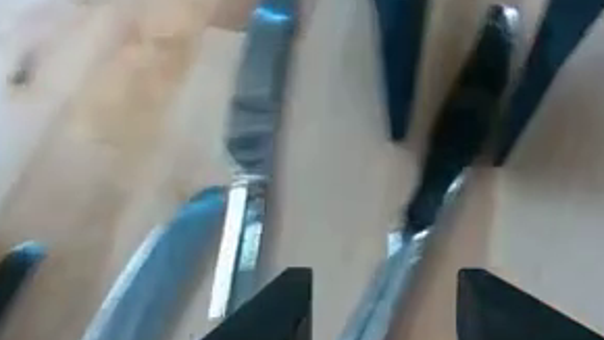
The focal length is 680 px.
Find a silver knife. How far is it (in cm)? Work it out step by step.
Pixel: (130, 322)
Opposite edges: (107, 295), (168, 328)
Size in the image = √((168 - 107)² + (328 - 295)²) = 69 px
Real size ≈ 2.5 cm
Distance = focal length · real size / size in the image = 680 · 2.5 / 69 = 24.6 cm
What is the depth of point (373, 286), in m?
0.229
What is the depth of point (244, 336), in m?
0.079
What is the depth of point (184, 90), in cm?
27.6
